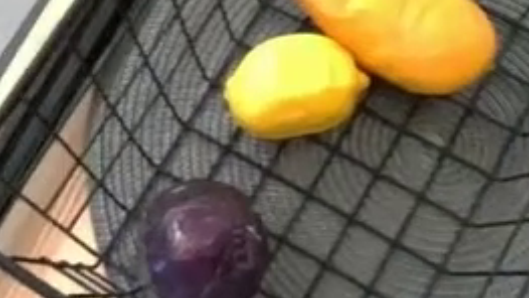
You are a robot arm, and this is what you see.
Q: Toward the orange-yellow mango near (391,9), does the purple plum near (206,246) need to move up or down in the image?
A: up
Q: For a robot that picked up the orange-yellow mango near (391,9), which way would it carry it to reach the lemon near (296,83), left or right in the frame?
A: left
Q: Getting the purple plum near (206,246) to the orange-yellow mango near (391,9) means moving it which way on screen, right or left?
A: right
